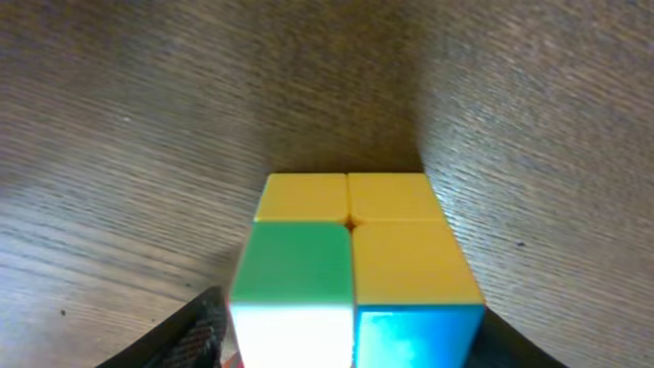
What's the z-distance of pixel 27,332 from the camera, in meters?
Somewhere near 0.156 meters.

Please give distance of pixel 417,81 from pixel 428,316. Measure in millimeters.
About 60 millimeters.

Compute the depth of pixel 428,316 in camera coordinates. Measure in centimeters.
Looks like 6.1 centimeters.

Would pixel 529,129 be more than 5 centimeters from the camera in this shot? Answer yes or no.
Yes

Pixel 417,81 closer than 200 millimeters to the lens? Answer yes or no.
Yes

